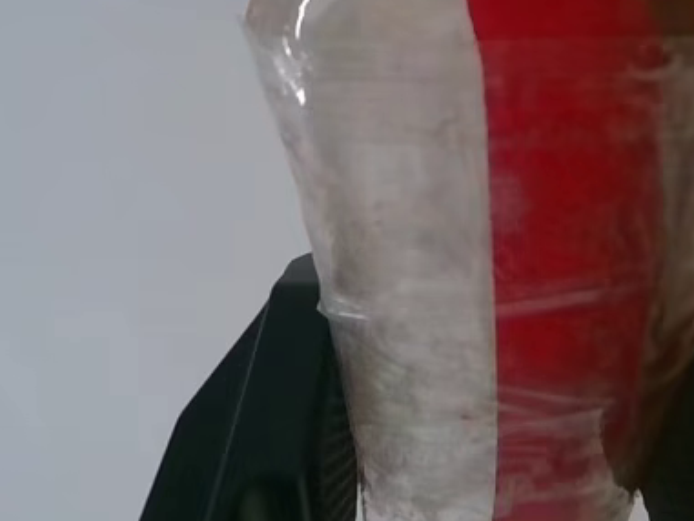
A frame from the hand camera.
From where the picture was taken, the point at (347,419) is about 7.5 cm away.
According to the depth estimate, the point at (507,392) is 6.7 cm from the camera.
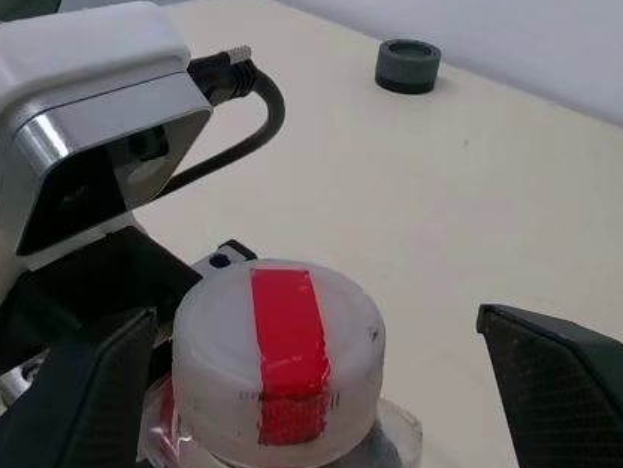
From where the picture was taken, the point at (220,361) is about 9.6 cm away.
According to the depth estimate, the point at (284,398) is 9.3 cm from the camera.
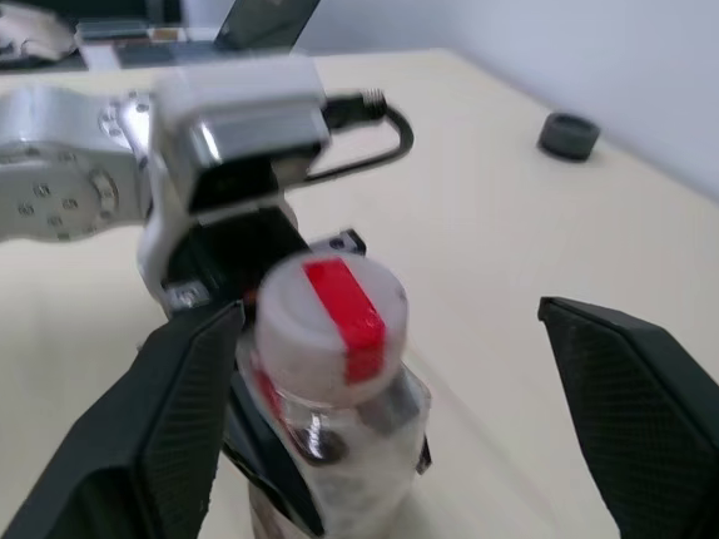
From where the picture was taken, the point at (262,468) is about 14.1 cm away.
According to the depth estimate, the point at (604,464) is 8.1 cm from the camera.
